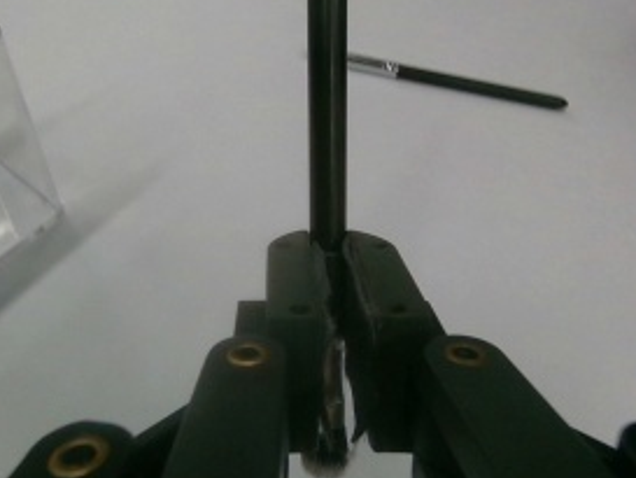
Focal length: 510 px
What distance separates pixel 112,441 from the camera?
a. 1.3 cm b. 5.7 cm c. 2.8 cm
b. 5.7 cm
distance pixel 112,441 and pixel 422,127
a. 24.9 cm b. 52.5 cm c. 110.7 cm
a. 24.9 cm
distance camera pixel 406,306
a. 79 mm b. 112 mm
a. 79 mm
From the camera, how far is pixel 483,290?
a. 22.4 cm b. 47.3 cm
a. 22.4 cm
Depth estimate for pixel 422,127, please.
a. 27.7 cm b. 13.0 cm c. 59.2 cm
a. 27.7 cm
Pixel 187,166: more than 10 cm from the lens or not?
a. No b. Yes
b. Yes
